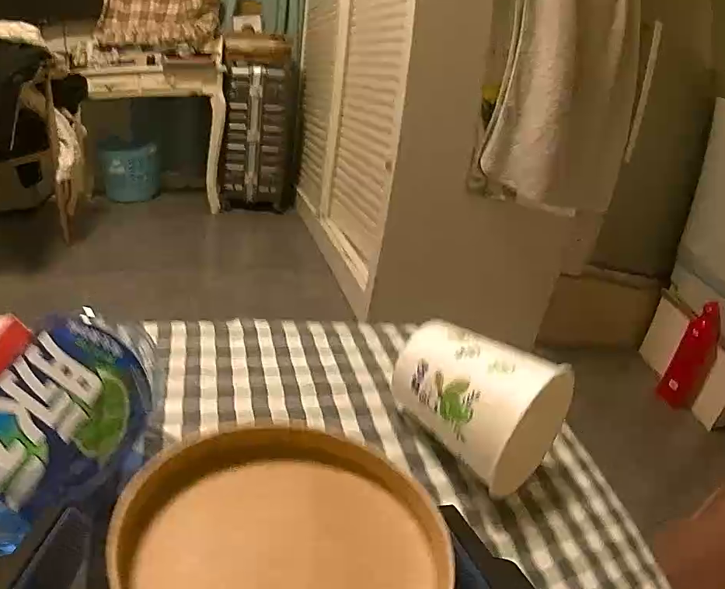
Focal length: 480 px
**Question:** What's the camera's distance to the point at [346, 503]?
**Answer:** About 10.5cm.

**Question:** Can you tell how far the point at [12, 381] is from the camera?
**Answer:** About 13.0cm.

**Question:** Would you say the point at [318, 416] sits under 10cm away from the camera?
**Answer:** No.

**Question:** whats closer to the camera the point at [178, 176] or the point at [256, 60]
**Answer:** The point at [256, 60].

